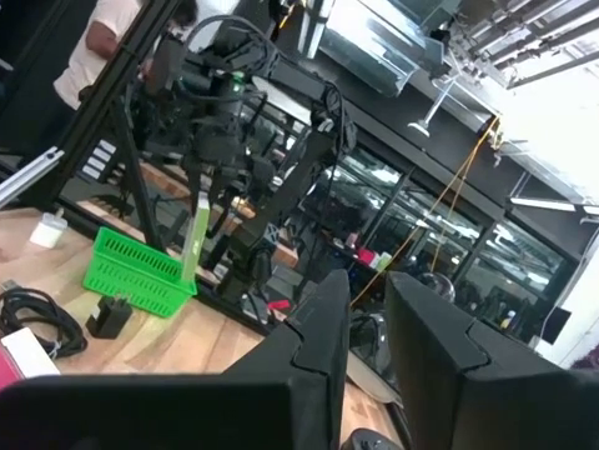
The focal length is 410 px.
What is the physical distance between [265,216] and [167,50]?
1.043ft

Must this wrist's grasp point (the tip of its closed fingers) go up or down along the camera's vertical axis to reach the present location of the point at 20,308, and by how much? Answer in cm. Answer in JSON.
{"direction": "down", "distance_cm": 6.8}

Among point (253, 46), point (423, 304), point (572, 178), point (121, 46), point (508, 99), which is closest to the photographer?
point (423, 304)

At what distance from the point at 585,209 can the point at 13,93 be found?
5218 mm

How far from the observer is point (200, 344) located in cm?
60.7

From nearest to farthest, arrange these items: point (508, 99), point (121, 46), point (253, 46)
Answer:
point (253, 46) → point (121, 46) → point (508, 99)

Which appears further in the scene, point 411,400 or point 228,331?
point 228,331

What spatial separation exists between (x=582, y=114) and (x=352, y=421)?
3.704 meters

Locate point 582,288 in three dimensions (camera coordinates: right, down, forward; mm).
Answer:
(2921, 654, 3935)

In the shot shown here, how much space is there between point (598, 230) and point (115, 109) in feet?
15.840

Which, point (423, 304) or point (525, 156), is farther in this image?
point (525, 156)

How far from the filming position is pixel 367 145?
4.252m

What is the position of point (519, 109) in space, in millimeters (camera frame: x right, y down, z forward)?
(2113, -1108, 3702)

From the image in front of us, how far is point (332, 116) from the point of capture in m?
0.734

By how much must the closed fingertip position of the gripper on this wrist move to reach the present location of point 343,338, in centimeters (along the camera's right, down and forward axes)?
(-1.1, 0.5, -2.5)

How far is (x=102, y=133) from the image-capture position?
2.416 feet

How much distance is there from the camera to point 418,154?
423.3 cm

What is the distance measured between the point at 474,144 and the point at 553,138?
2.517 feet

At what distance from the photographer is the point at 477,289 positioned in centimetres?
421.7

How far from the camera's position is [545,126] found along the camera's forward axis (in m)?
3.640

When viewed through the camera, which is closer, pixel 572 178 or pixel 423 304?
pixel 423 304

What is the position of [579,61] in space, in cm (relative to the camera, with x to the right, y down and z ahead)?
(208.4, -121.3, 281.6)

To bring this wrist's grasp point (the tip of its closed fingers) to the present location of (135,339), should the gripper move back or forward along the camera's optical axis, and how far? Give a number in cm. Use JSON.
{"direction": "forward", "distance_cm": 41.7}

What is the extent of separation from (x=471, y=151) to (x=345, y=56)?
5.464ft

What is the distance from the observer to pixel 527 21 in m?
2.714

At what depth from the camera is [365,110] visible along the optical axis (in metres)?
4.280

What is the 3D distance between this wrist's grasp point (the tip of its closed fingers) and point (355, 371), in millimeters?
372
